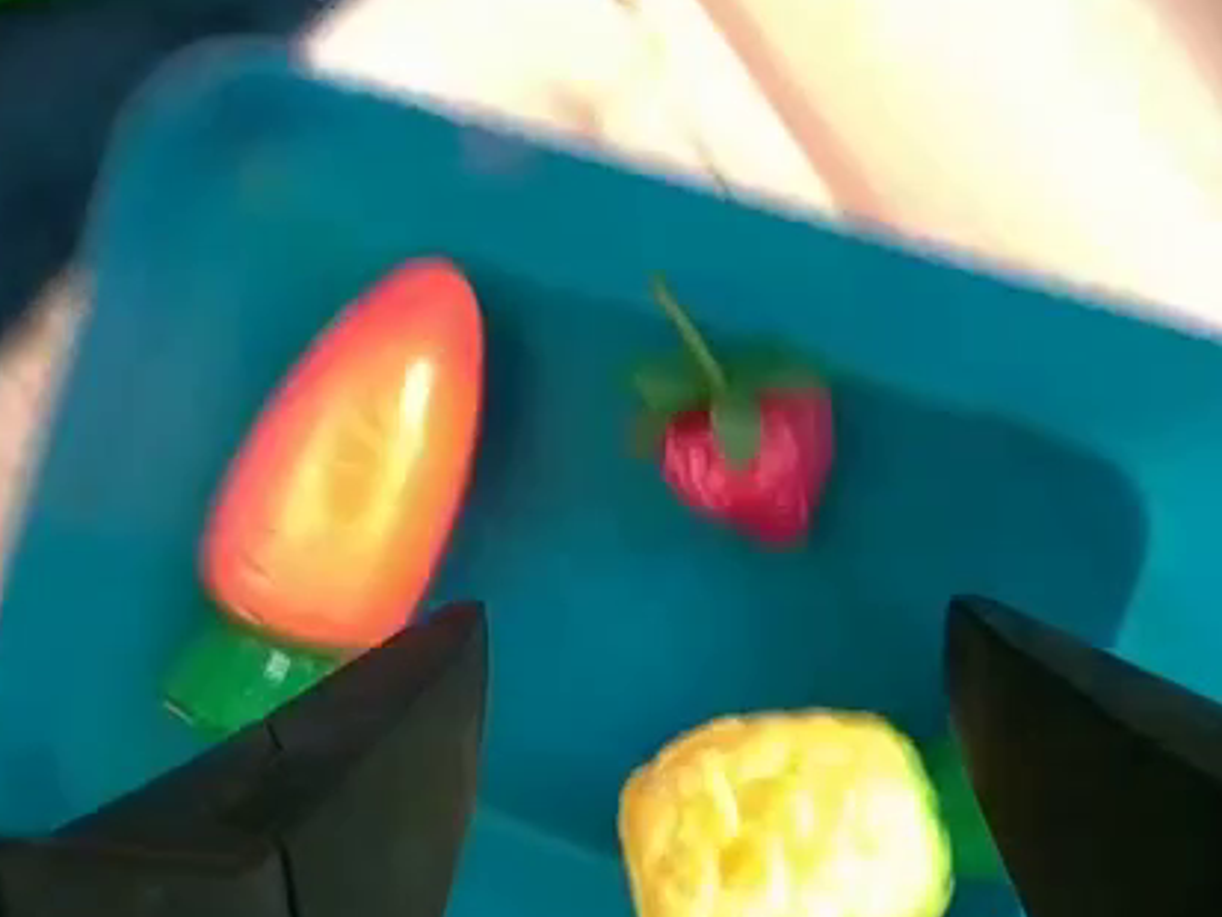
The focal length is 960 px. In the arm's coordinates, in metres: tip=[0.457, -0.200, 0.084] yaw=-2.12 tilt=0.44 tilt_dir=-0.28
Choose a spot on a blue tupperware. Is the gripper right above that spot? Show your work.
Blue tupperware: at (1114, 471)
Going straight down, the gripper lands at: (742, 590)
Gap right in the image ≈ 0.072 m
Gap up in the image ≈ 0.023 m
Image right, in the arm's axes = (cos(yaw), sin(yaw)) = (cos(-2.12), sin(-2.12)) = (-0.522, -0.853)
Image up, in the arm's axes = (-sin(yaw), cos(yaw)) = (0.853, -0.522)
Move = gap right × image right + gap up × image up = 0.072 × (-0.522, -0.853) + 0.023 × (0.853, -0.522) = (-0.018, -0.073) m
New position = tip + move = (0.457, -0.200) + (-0.018, -0.073) = (0.439, -0.273) m
Length of the move = √((-0.018)² + (-0.073)²) = 0.075 m
Lined up (within 0.02 m)? 0.075 ≥ 0.02, so no
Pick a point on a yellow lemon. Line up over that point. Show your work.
Yellow lemon: at (779, 814)
Going straight down, the gripper lands at: (742, 590)
Gap right in the image ≈ 0.006 m
Gap up in the image ≈ -0.030 m
Image right, in the arm's axes = (cos(yaw), sin(yaw)) = (cos(-2.12), sin(-2.12)) = (-0.522, -0.853)
Image up, in the arm's axes = (-sin(yaw), cos(yaw)) = (0.853, -0.522)
Move = gap right × image right + gap up × image up = 0.006 × (-0.522, -0.853) + (-0.030) × (0.853, -0.522) = (-0.029, 0.011) m
New position = tip + move = (0.457, -0.200) + (-0.029, 0.011) = (0.428, -0.189) m
Length of the move = √((-0.029)² + 0.011²) = 0.031 m
Lined up before moving (within 0.02 m)? 0.031 ≥ 0.02, so no
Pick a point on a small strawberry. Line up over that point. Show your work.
Small strawberry: at (741, 427)
Going straight down, the gripper lands at: (742, 590)
Gap right in the image ≈ 0.000 m
Gap up in the image ≈ 0.028 m
Image right, in the arm's axes = (cos(yaw), sin(yaw)) = (cos(-2.12), sin(-2.12)) = (-0.522, -0.853)
Image up, in the arm's axes = (-sin(yaw), cos(yaw)) = (0.853, -0.522)
Move = gap right × image right + gap up × image up = 0.000 × (-0.522, -0.853) + 0.028 × (0.853, -0.522) = (0.024, -0.015) m
New position = tip + move = (0.457, -0.200) + (0.024, -0.015) = (0.481, -0.215) m
Length of the move = √(0.024² + (-0.015)²) = 0.028 m
Lined up before moving (within 0.02 m)? 0.028 ≥ 0.02, so no
